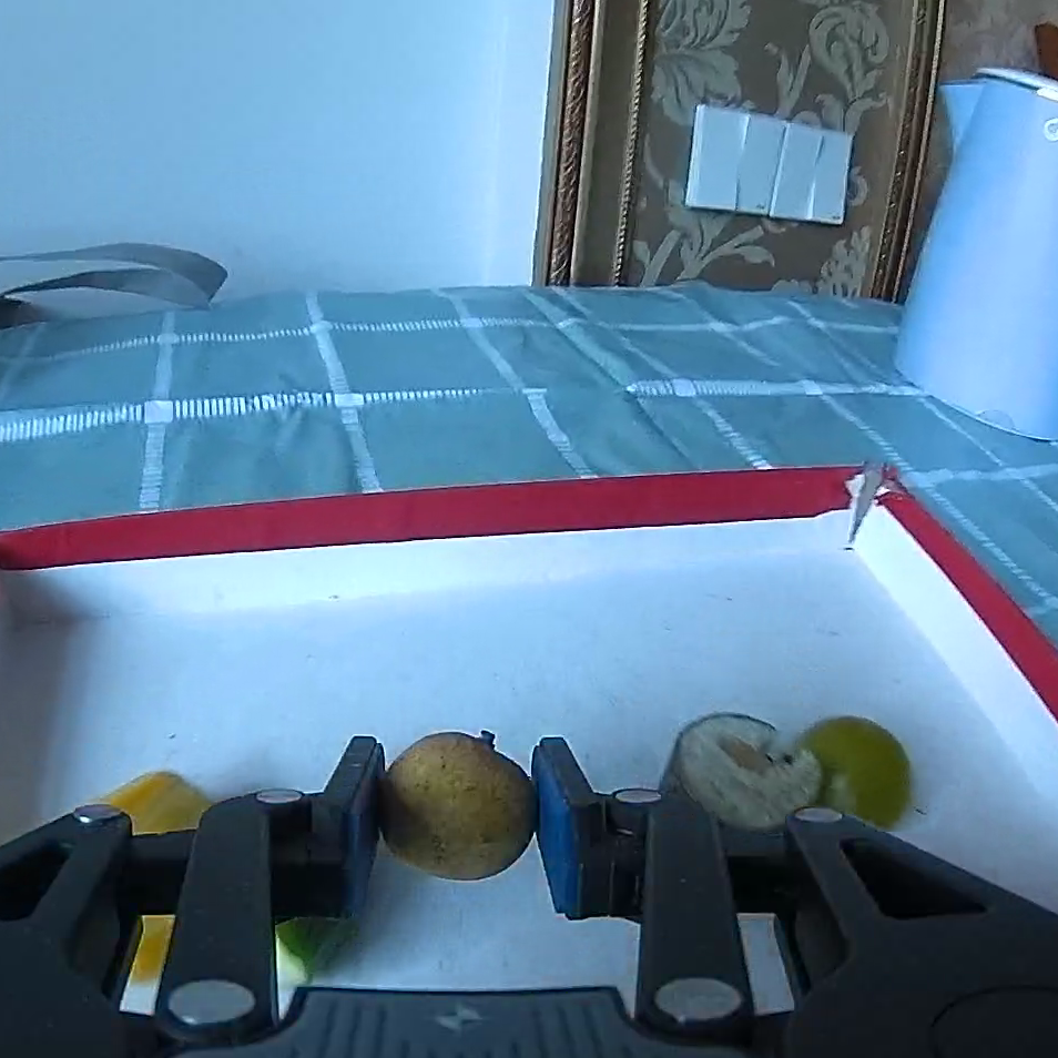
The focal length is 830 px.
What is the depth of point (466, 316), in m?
0.50
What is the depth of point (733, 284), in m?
0.70
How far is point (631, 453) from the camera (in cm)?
36.7
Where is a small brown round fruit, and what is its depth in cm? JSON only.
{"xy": [456, 809], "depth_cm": 12.9}
